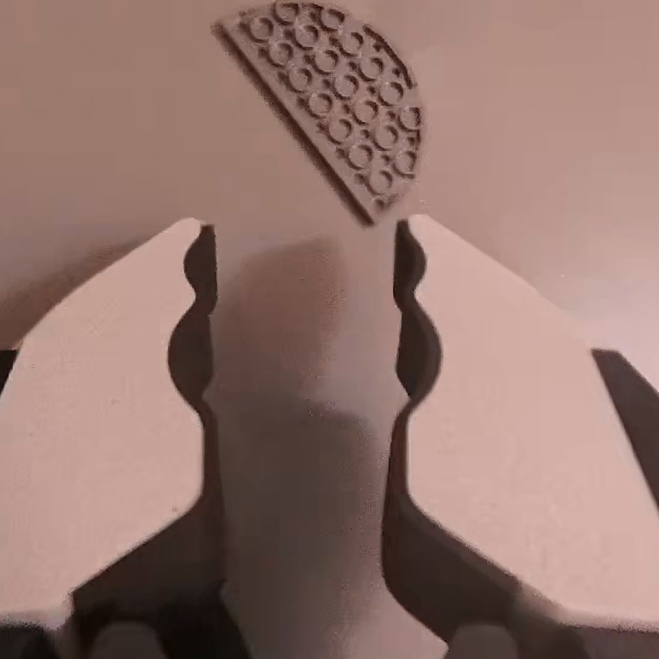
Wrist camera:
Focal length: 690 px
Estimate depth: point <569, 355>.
0.094 metres

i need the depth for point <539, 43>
0.175 metres

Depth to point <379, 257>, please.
0.170 metres

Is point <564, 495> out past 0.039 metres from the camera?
yes

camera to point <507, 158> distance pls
0.173 metres

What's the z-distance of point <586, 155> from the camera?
0.175 metres

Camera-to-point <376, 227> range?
0.170 metres

